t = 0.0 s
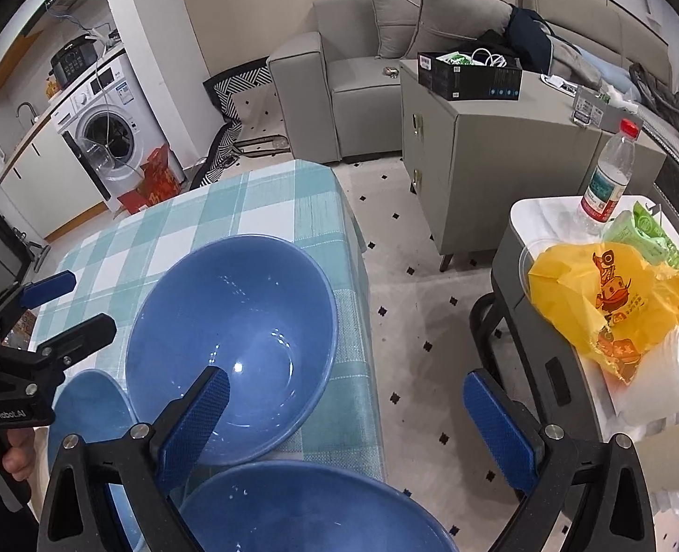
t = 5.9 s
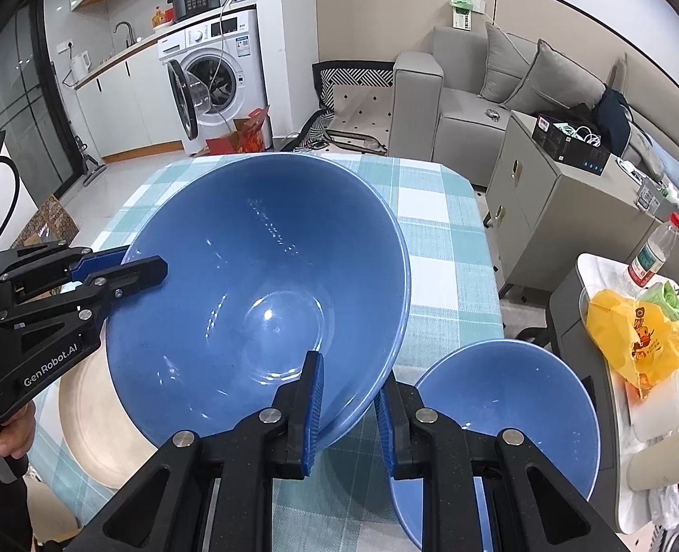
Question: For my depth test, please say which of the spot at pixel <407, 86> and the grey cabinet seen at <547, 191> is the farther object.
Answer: The spot at pixel <407, 86>

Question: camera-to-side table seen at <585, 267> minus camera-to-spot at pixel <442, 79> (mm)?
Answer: Roughly -385 millimeters

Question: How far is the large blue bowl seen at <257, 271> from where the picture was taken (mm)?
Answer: Roughly 197 millimeters

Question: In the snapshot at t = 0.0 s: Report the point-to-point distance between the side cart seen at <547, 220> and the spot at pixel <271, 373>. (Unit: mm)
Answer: Roughly 495 millimeters

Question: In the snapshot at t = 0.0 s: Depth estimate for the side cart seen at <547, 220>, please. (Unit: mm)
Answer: Roughly 405 millimeters

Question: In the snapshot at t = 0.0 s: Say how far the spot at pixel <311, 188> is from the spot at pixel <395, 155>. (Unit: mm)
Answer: Roughly 917 millimeters

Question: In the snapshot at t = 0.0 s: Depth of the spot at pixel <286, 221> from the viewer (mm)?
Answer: Roughly 350 millimeters

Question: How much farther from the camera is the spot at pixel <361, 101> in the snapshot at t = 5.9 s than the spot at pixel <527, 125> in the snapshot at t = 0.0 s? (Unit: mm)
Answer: 1278 millimeters

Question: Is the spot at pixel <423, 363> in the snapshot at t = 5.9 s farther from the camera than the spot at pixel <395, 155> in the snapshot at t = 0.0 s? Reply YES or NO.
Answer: NO

